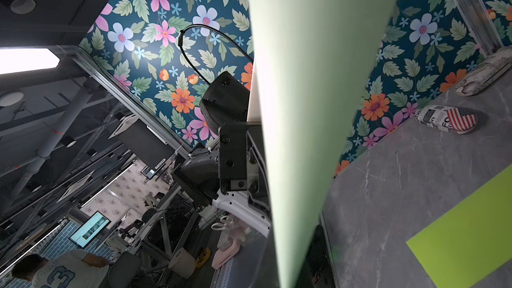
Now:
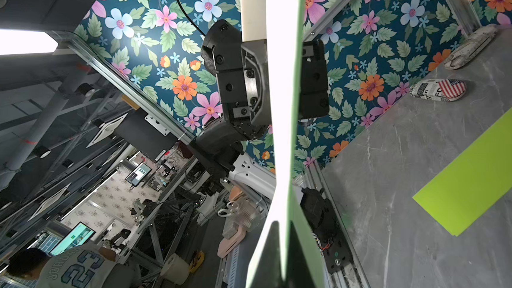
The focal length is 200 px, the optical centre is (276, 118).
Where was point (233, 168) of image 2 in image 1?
[216, 196]
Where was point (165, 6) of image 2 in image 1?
[164, 20]
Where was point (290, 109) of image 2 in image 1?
moved
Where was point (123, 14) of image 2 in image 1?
[124, 28]
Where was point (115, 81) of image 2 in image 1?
[115, 93]
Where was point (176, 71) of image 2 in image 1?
[174, 84]
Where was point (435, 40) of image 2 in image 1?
[449, 59]
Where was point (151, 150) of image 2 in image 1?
[151, 158]
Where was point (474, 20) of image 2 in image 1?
[494, 40]
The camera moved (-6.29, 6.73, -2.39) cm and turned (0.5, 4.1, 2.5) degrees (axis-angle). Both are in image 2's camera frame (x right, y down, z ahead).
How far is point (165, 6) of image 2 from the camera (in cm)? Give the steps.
Match in image 1: (164, 20)
Lens distortion: small, but non-square pixels can throw off triangulation
Estimated depth ≈ 65.8 cm
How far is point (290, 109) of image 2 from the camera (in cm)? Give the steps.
Match in image 1: it moved, so can't triangulate
Estimated depth ≈ 6.5 cm
